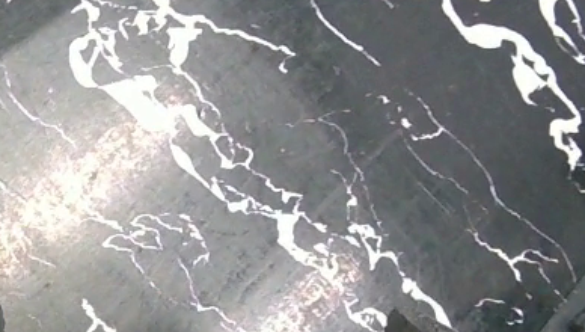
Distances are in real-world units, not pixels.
The Euclidean distance from the point at 385,151 to the point at 535,199 measures 7.5 centimeters.
In this image, the depth of the point at 535,199 is roughly 30.4 centimeters.
The depth of the point at 528,186 is 30.5 centimeters.
In this photo, of the point at 3,6 and the point at 528,12, the more distant one is the point at 528,12.
The 3D distance between the point at 578,82 and the point at 3,6 comes to 25.9 centimeters.
